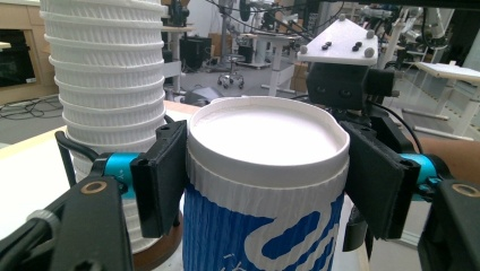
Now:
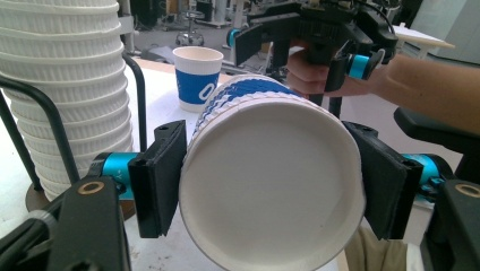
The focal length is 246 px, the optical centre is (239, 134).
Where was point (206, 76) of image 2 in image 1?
hidden
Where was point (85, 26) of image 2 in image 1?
[135, 100]
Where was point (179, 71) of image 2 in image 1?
hidden
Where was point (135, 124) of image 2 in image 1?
hidden
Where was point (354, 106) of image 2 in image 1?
hidden
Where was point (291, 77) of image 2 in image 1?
hidden
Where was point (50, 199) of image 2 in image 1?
hidden
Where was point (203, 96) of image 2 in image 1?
hidden
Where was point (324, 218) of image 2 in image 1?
out of view
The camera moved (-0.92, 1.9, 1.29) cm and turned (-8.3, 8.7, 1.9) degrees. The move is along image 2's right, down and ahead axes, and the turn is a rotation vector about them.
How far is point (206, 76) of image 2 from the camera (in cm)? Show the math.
Match in image 1: hidden, so can't triangulate
Estimated depth ~ 37.6 cm
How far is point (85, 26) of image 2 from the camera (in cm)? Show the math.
Match in image 1: (135, 100)
Lens distortion: small
With the camera's turn undone = (135, 100) rotated by (8.3, -8.7, -1.9) degrees = (81, 63)
Parallax in y = 63 - 26 = 37 px
Pixels from centre = 63 - 134 = -71 px
Depth = (focal length * move down - pixels from centre * move ahead) / parallax = (246 * 1.9 - (-71) * 1.29) / 37 = (467.4 - (-91.59)) / 37 = 558.99 / 37 = 15.1 cm
